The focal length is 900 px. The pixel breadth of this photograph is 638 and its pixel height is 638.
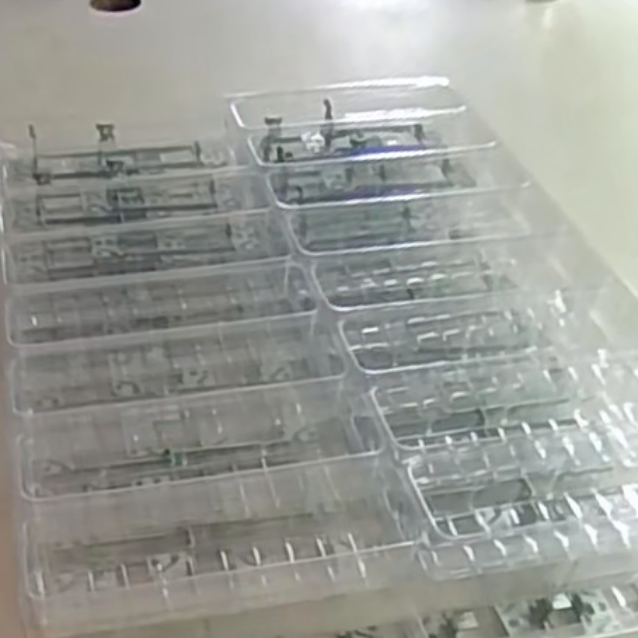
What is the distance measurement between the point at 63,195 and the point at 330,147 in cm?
20.2

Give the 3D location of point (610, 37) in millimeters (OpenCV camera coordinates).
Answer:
(292, -282, 1024)

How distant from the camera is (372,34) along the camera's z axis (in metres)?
1.11

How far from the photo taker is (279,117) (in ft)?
2.14

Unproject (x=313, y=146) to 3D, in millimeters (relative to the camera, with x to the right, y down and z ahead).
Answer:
(-7, -121, 678)

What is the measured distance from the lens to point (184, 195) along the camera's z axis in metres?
0.60

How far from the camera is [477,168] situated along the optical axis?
2.128ft

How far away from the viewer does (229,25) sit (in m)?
1.33

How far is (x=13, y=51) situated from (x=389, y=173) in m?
0.71

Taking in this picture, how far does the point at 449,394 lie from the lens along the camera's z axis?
48.5 centimetres

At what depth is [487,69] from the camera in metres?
0.96

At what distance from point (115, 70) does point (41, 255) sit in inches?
26.47

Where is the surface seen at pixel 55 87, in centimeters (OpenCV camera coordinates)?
(-34.4, -29.6, 118.3)

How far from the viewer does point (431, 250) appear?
561 millimetres

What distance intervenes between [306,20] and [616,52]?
1.427ft

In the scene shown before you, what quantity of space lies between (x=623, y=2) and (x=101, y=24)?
0.58m

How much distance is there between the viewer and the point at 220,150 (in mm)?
648
